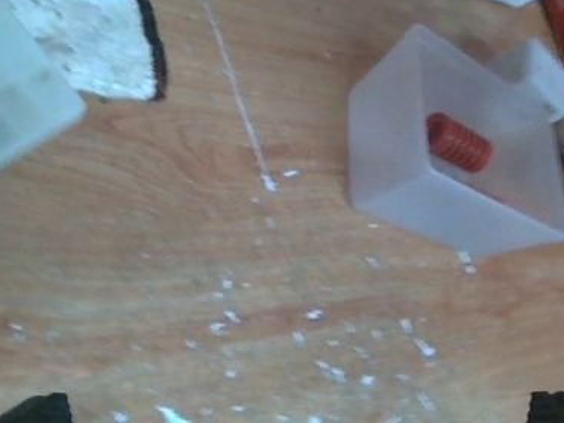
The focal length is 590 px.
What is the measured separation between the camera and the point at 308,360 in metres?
0.315

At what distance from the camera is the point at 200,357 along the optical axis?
0.279 m

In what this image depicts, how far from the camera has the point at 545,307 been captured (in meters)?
0.470

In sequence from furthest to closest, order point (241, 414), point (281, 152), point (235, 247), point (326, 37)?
point (326, 37), point (281, 152), point (235, 247), point (241, 414)

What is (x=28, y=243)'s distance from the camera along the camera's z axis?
0.822 feet

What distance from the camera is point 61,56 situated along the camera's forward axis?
275 mm

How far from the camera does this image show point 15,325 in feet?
0.775

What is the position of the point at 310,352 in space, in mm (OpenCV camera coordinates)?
(15, 75, 317)

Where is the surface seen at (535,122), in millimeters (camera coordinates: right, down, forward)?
(187, -66, 430)

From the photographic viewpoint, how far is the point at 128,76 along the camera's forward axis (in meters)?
0.301

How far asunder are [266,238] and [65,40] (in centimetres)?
14.2

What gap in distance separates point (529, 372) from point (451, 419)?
4.00 inches

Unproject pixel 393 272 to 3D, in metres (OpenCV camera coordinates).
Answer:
(0.072, 0.039, 0.379)

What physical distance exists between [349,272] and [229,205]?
8.7cm

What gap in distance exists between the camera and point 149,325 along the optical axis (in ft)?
0.884

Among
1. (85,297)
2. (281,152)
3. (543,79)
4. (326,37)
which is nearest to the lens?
(85,297)

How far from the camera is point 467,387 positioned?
0.382m

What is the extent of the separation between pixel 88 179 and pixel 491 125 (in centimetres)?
30.0

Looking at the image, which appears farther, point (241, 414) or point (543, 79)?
point (543, 79)

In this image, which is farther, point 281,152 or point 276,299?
point 281,152

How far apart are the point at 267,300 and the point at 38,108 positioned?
0.478 ft

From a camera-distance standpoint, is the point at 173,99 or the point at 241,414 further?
the point at 173,99

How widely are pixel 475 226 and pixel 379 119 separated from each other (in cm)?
9.4
